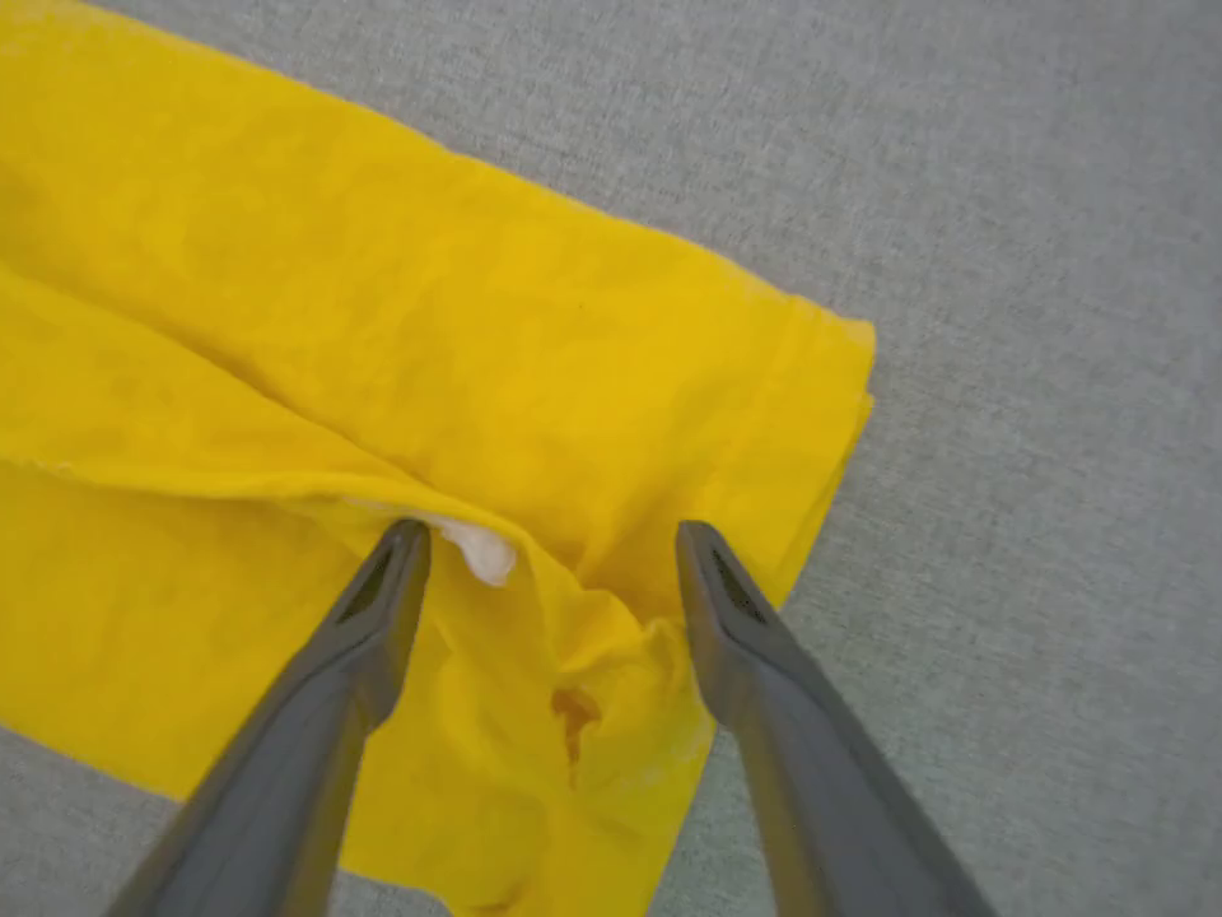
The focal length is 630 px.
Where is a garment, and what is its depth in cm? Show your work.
Pixel: (168, 329)
Edges: (79, 758), (349, 104)
Apparent size = sqrt((349 - 79)**2 + (758 - 104)**2) = 708 px
Actual size ~ 13.5 cm
Depth = focal length * actual size / apparent size = 630 * 13.5 / 708 = 12.0 cm
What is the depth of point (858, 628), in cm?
12.4
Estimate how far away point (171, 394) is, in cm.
11.2
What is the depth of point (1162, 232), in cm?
13.8
